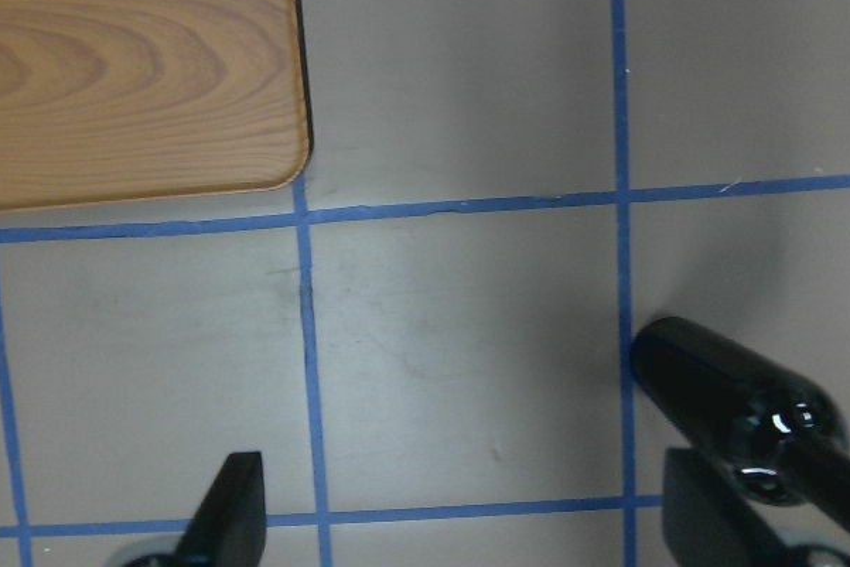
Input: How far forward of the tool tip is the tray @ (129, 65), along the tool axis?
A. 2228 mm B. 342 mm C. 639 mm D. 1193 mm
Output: B.
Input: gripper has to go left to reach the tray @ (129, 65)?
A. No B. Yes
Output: B.
